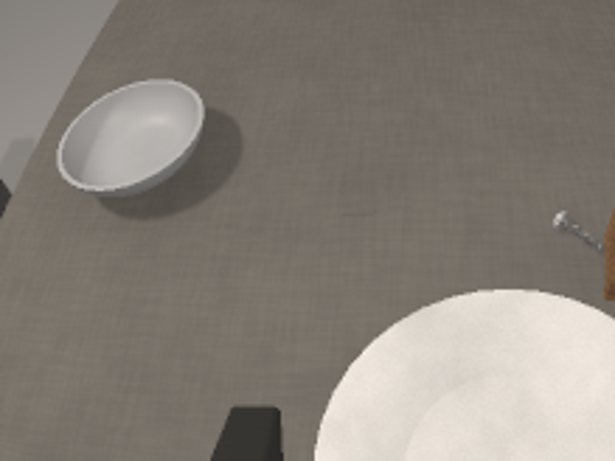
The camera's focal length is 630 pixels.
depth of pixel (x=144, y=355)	0.29 m
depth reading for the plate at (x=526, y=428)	0.23 m
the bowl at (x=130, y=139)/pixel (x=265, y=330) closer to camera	pixel (x=265, y=330)
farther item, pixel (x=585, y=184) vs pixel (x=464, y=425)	pixel (x=585, y=184)
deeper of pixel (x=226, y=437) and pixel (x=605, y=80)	pixel (x=605, y=80)
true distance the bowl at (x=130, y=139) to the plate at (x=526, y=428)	0.28 m
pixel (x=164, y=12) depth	0.48 m
